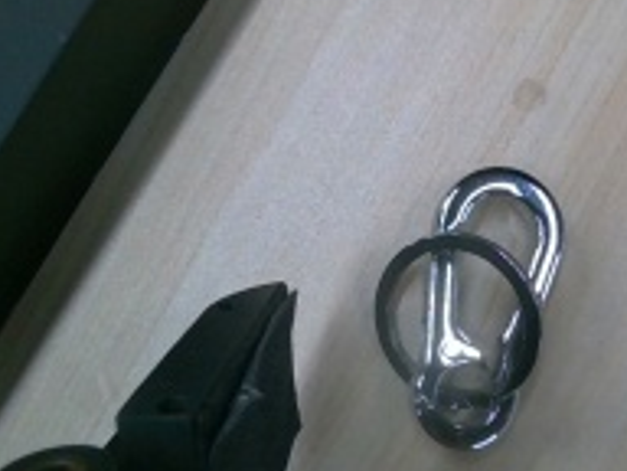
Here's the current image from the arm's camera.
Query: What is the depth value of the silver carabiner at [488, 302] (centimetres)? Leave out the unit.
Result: 12.6
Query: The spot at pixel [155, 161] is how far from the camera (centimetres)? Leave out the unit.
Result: 13.7
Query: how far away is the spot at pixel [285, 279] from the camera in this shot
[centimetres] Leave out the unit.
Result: 13.1
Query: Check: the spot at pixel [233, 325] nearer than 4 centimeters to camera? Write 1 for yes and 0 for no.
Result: 0
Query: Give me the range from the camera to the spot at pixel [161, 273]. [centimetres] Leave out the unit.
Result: 13.4
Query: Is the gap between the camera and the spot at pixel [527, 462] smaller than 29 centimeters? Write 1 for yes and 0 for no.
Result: 1
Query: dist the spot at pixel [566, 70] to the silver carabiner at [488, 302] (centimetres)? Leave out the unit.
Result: 4.6
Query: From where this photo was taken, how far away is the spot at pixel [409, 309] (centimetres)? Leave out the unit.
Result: 12.8
